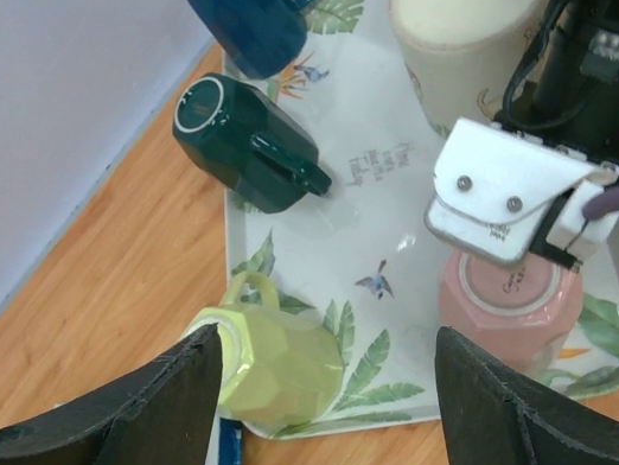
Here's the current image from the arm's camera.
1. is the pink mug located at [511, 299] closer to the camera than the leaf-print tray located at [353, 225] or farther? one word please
closer
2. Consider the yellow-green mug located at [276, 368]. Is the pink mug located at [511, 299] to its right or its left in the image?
right
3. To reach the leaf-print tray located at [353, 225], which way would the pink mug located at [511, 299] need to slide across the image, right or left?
left
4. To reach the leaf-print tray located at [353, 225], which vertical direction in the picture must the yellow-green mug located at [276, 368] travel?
up
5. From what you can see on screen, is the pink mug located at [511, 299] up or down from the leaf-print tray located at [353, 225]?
down
